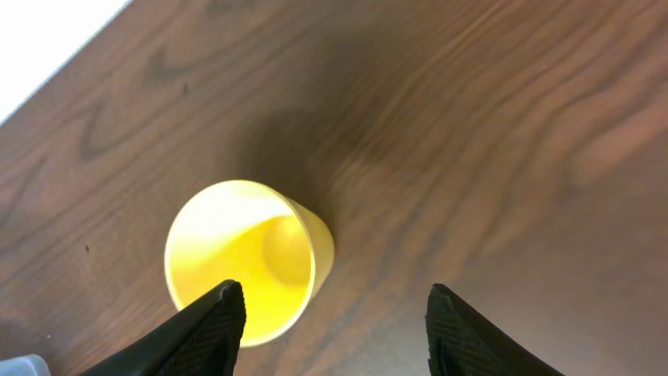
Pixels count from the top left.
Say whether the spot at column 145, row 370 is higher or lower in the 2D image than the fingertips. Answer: Lower.
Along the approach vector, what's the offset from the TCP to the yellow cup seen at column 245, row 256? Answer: 10.8cm.
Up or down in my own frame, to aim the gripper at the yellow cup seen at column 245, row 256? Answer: Down.
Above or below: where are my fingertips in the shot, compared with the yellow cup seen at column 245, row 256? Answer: Below.
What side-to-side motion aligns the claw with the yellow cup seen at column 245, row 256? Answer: Left by 5.6cm.
